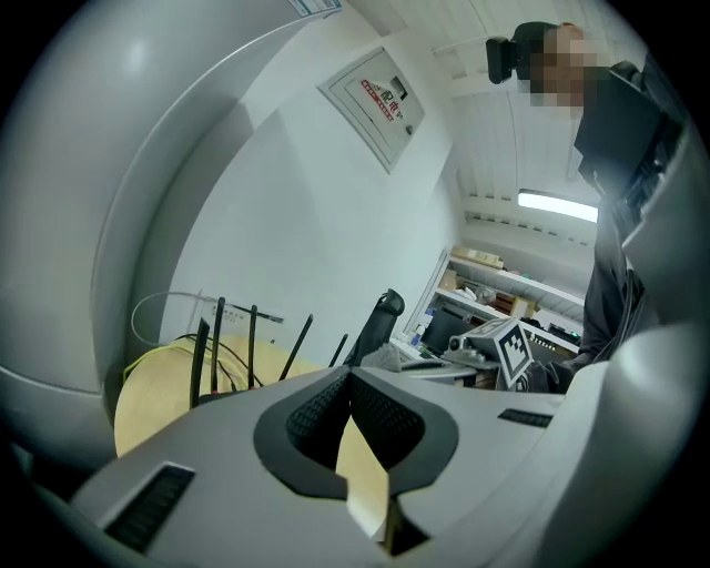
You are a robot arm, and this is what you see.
Prompt: does the spot at (477, 261) sit further than 0.7 metres away from the lens
(A) No
(B) Yes
Response: B

Prompt: the depth at the spot at (490, 220)?
(A) 2.22 metres
(B) 3.77 metres
Response: A

Prompt: In this picture, how far from the camera is the spot at (436, 193)?
(A) 5.58 metres
(B) 1.49 metres
(C) 0.77 metres
(D) 2.88 metres
Response: B

Prompt: what is distance between the spot at (208, 208) and the spot at (477, 261)
(A) 2.23 metres
(B) 3.95 metres
Response: A

Prompt: Along the viewing direction, how far away is the spot at (252, 362)?
(A) 0.11 metres
(B) 0.28 metres
(C) 0.07 metres
(D) 0.18 metres
Response: B

